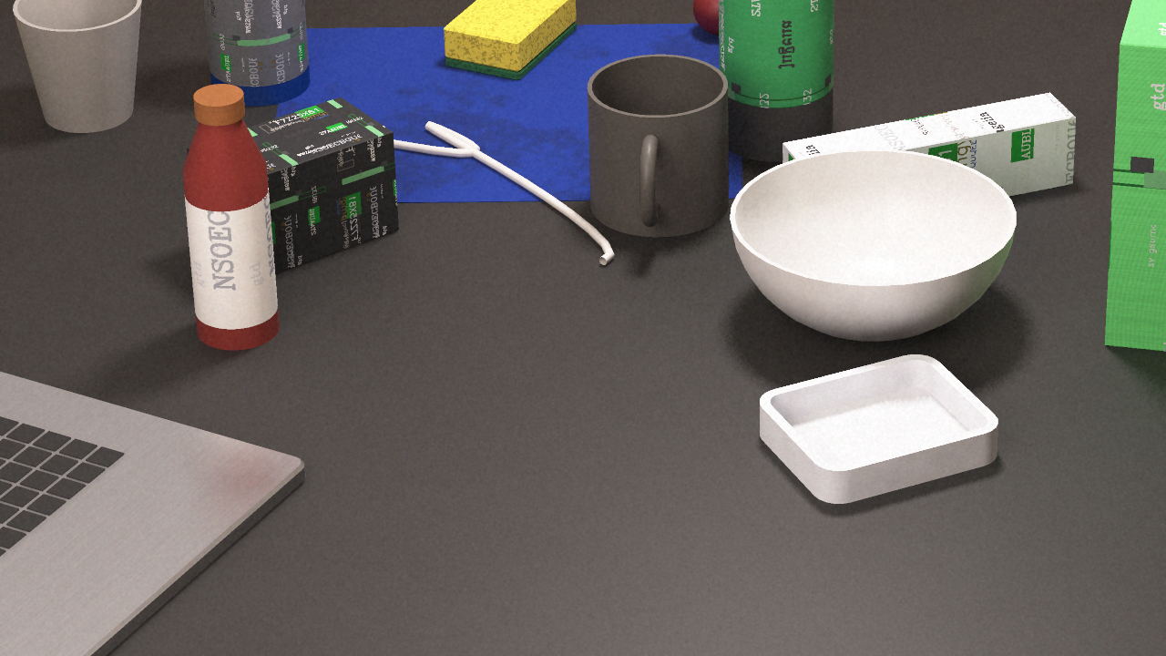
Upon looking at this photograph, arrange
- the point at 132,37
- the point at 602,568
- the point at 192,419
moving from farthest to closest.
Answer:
the point at 132,37 → the point at 192,419 → the point at 602,568

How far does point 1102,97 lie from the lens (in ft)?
8.451

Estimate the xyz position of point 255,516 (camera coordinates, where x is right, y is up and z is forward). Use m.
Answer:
(-0.186, -0.107, 2.140)

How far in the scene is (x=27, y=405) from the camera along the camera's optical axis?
7.350ft

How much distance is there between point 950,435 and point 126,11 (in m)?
0.710

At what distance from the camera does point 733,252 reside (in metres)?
2.403

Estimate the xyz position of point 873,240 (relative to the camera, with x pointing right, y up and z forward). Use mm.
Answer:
(183, 55, 2379)

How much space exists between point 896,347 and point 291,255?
0.393 m

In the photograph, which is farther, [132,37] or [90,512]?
[132,37]

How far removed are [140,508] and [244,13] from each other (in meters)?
0.528

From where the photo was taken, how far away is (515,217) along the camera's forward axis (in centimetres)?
245.1

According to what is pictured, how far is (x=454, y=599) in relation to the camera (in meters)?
2.075

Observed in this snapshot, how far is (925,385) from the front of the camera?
7.367 ft

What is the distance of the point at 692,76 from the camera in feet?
8.047

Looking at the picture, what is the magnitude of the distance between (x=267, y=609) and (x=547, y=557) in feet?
0.526

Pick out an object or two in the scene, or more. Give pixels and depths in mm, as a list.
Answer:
- bowl (873, 240): 2379 mm
- sponge (507, 35): 2614 mm

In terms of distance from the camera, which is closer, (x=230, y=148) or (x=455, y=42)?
(x=230, y=148)

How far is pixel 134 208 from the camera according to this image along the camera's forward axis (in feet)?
8.123
